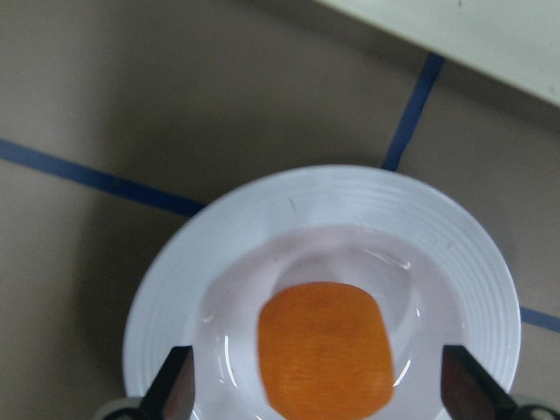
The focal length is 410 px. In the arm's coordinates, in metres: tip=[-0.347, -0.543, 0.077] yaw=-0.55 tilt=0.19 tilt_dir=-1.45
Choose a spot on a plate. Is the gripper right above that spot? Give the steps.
Plate: pixel (372, 229)
Spot straight below the gripper: (301, 316)
Gap right in the picture: about 0.044 m
Gap up in the picture: about 0.032 m
Picture right, in the arm's axes = (cos(yaw), sin(yaw)) = (cos(-0.55), sin(-0.55)) = (0.853, -0.523)
Picture up, in the arm's axes = (-sin(yaw), cos(yaw)) = (0.523, 0.853)
Move = gap right * picture right + gap up * picture up = 0.044 * (0.853, -0.523) + 0.032 * (0.523, 0.853) = (0.054, 0.004) m
Target = tip + move = (-0.347, -0.543) + (0.054, 0.004) = (-0.293, -0.539) m
Distance to move = sqrt(0.054^2 + 0.004^2) = 0.054 m
Lined up (within 0.02 m)? 0.054 >= 0.02, so no
